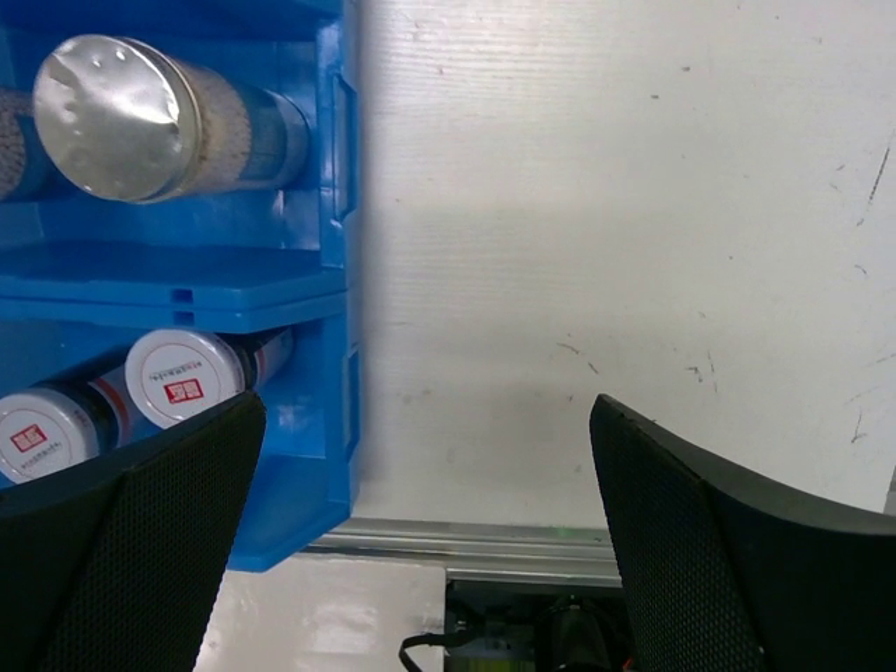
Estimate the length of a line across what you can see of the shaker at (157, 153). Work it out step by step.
Real size: about 6.0 cm
Endpoints: (139, 202), (191, 64)
Size in pixels = sqrt((191 - 139)^2 + (202 - 64)^2) = 147 px
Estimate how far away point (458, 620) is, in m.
0.44
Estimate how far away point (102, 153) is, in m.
0.20
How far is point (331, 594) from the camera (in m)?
0.44
